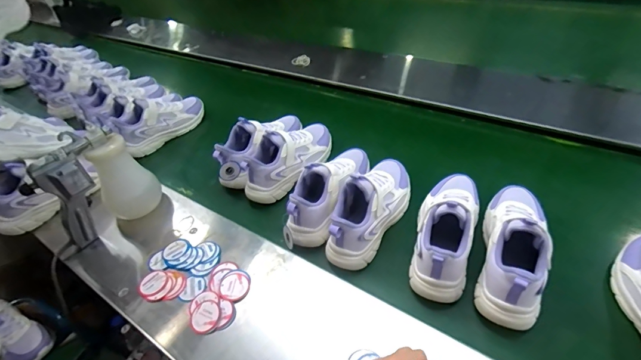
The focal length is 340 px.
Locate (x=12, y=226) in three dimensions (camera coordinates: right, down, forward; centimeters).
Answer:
(-61.7, 9.4, 69.2)

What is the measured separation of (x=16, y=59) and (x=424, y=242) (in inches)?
59.52

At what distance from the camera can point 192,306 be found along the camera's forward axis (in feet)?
1.789

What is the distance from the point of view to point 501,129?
801 millimetres

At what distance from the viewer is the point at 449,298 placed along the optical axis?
518 mm

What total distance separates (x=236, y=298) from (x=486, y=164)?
0.559 meters

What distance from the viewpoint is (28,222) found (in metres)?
0.707

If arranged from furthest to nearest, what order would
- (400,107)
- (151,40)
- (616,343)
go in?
(151,40) → (400,107) → (616,343)

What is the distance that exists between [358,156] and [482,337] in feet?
1.297

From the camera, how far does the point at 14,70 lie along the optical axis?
48.02 inches

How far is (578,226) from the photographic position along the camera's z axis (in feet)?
1.962

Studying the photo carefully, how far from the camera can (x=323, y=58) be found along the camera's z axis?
4.937 feet

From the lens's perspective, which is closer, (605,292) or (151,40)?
(605,292)

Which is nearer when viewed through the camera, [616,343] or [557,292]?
[616,343]

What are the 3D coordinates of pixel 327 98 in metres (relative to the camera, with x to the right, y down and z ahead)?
(0.023, -0.247, 1.046)

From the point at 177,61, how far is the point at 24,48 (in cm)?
54.9

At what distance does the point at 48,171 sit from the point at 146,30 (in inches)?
49.78

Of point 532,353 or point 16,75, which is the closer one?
point 532,353

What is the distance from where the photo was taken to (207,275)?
0.589m

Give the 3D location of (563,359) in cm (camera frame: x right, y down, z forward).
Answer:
(32.9, 24.4, 46.7)

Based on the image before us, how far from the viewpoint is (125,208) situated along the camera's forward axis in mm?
685

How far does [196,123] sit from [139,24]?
89.2 cm

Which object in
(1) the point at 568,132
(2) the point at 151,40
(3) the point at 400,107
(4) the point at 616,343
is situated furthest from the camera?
(2) the point at 151,40
